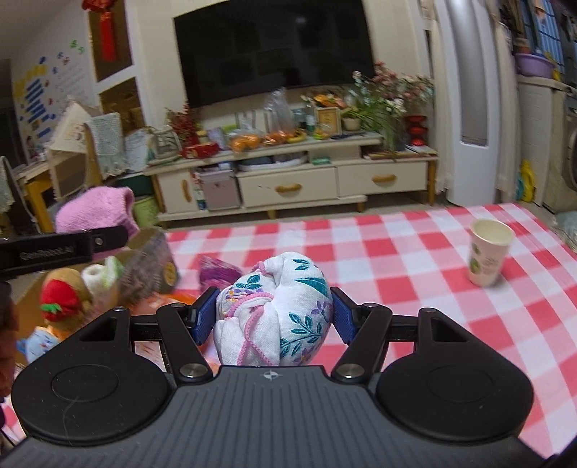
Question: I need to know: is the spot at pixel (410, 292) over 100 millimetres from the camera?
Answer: Yes

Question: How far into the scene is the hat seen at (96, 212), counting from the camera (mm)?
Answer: 182 millimetres, roughly.

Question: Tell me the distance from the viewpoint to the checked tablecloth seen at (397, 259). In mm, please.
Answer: It's roughly 385 millimetres from the lens.

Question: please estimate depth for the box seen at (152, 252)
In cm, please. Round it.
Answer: About 36 centimetres.

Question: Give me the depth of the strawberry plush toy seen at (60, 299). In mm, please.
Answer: About 242 millimetres.

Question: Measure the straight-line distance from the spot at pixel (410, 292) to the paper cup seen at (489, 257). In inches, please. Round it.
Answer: Roughly 5 inches.

